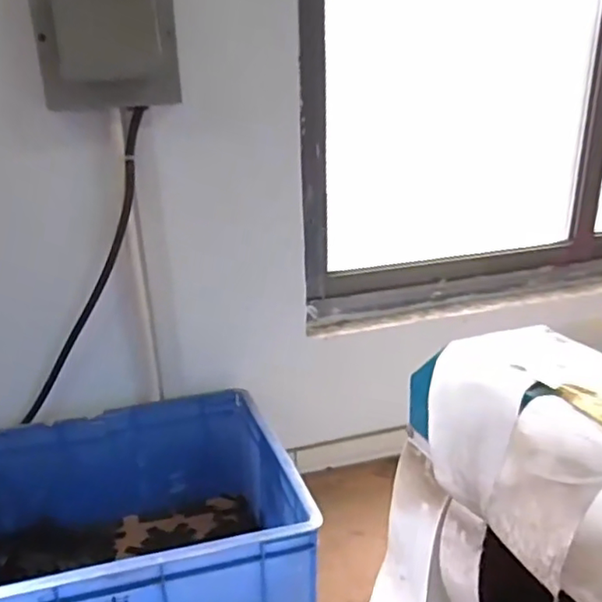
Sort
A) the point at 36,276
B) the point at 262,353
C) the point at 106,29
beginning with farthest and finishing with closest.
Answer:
1. the point at 262,353
2. the point at 36,276
3. the point at 106,29

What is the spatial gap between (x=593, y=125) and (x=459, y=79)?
28.9cm

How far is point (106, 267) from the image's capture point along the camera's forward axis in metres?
0.929

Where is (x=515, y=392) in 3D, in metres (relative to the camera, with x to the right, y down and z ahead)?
(0.136, 0.059, 0.391)

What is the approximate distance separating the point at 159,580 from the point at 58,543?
0.448 meters

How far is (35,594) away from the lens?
2.074 ft

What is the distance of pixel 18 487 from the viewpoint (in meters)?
0.966

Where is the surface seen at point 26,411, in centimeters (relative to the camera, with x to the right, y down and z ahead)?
(-46.5, 18.6, 96.8)

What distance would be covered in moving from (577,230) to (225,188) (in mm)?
803

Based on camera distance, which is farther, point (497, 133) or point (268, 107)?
point (497, 133)

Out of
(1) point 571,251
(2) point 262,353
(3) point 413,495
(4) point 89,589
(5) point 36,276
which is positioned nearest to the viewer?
(3) point 413,495

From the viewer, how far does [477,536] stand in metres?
0.437

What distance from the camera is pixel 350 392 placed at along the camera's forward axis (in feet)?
3.912

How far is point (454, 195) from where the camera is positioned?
145.8cm

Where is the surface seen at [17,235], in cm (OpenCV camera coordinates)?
(-47.4, -10.9, 98.3)

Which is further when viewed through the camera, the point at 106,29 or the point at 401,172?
the point at 401,172

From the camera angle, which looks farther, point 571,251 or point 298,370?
point 571,251

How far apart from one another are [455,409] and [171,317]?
70.7cm

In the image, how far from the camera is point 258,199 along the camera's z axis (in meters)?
1.055

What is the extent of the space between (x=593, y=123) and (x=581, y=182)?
117 mm

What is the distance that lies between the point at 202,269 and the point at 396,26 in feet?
2.341

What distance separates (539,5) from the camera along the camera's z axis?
1.299 meters

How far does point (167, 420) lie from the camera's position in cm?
104.1
